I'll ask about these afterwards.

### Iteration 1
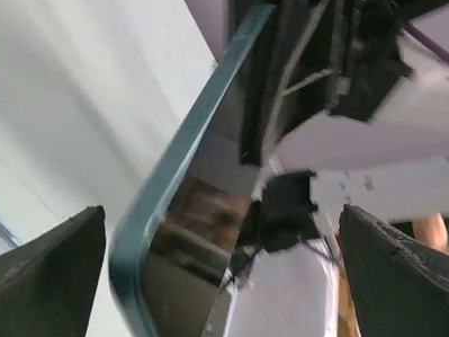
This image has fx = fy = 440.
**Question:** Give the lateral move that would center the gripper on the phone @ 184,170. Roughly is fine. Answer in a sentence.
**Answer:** The off-center distance of the phone @ 184,170 from the gripper centerline is 0.01m to the left.

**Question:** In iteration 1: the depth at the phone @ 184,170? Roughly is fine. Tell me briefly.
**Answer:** The camera depth at the phone @ 184,170 is 0.12m.


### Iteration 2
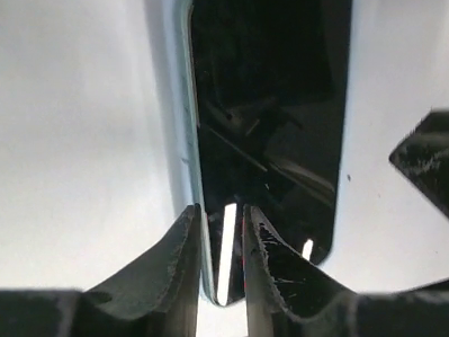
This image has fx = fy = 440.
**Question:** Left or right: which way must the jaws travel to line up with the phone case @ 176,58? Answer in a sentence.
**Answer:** Aligning the TCP with the phone case @ 176,58 requires a shift to the left.


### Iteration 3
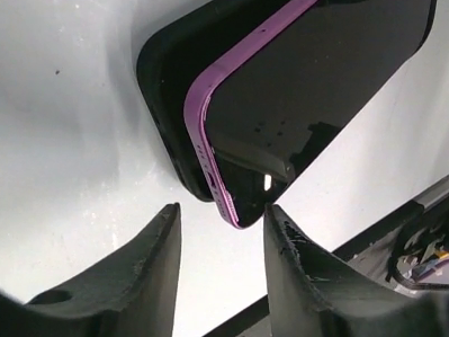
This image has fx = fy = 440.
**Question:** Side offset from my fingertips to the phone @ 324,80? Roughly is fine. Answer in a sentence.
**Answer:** Seen from the wrist camera, the phone @ 324,80 is offset from the fingertips by 0.04m to the right.

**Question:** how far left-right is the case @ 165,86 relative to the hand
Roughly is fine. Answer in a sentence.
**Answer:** Laterally, the case @ 165,86 lies away from the gripper tips by 0.02m to the left.


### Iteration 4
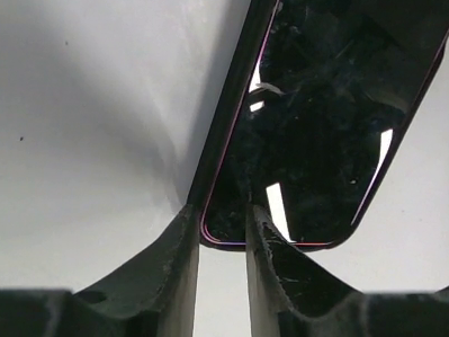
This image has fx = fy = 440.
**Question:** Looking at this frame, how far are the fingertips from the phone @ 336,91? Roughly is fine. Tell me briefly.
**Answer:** The distance separating the phone @ 336,91 from the fingertips is 0.06m.

